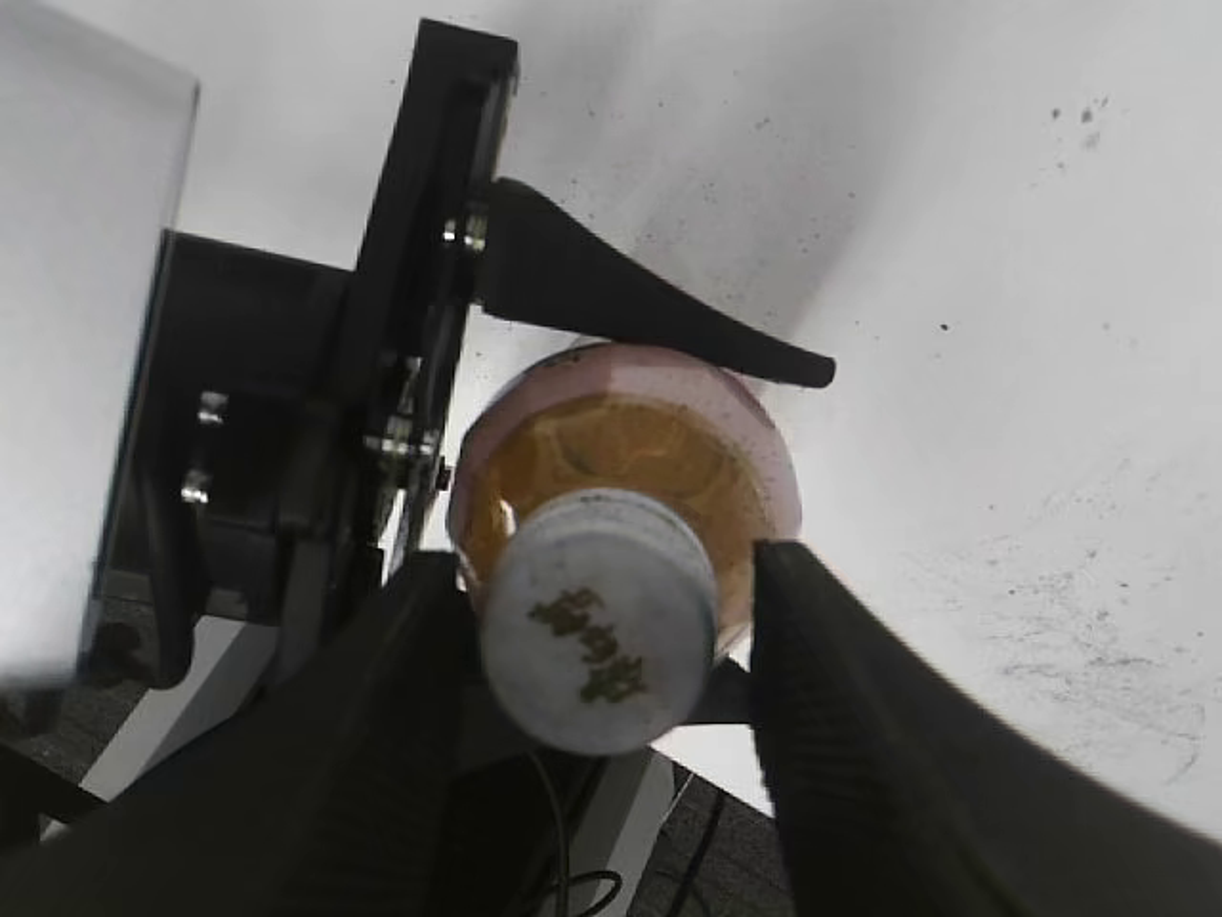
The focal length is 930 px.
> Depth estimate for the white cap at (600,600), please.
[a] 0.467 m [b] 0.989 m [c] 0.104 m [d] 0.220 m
c
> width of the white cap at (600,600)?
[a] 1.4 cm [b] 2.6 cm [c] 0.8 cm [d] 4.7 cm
b
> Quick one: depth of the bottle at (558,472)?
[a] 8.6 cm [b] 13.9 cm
b
